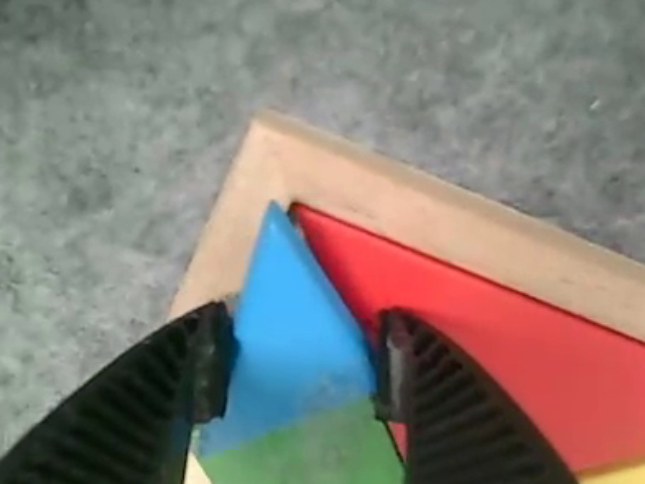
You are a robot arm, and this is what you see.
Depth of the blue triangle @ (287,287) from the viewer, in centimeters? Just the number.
12.0

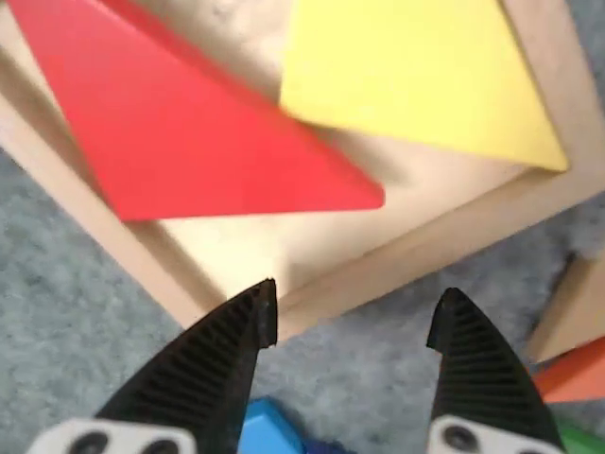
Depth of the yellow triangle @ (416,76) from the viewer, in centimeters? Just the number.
9.5

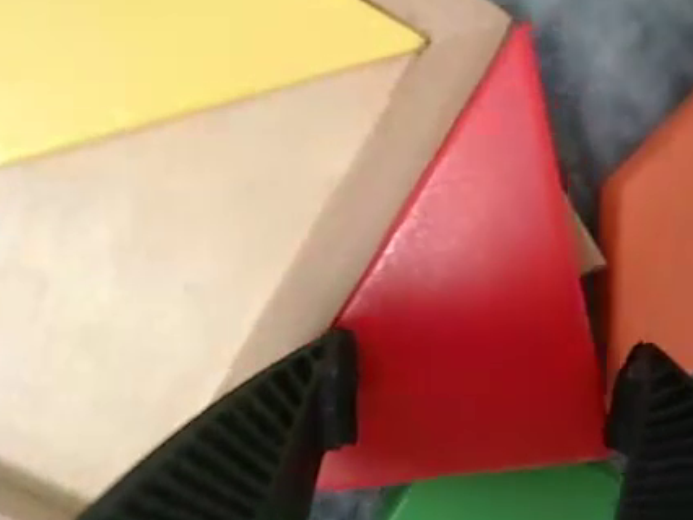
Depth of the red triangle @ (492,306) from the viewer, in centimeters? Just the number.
11.8

